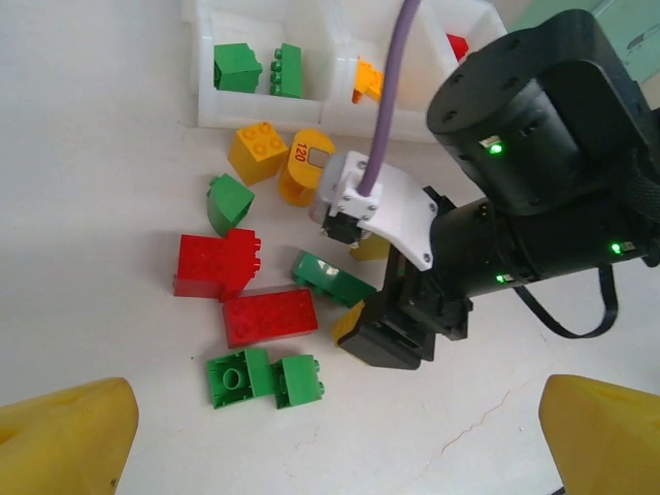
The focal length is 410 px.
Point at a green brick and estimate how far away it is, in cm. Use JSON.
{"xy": [230, 200], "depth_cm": 30.0}
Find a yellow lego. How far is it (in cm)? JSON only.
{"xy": [258, 155], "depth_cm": 31.7}
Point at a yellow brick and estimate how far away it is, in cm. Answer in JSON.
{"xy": [374, 248], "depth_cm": 33.7}
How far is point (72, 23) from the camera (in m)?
0.34
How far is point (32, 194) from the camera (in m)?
0.28
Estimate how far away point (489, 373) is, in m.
0.37
